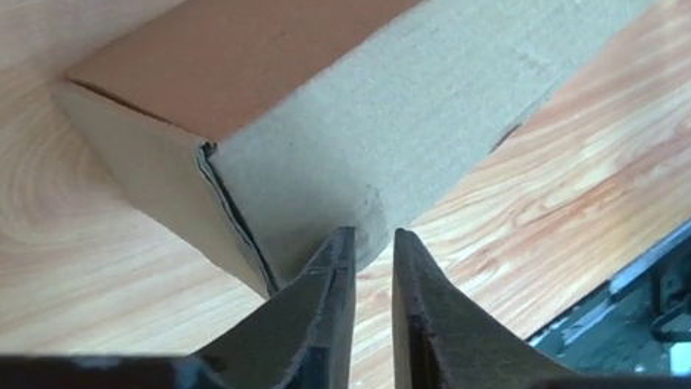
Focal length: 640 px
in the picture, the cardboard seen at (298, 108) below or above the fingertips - above
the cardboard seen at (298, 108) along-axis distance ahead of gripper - 1.3 cm
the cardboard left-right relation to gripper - left
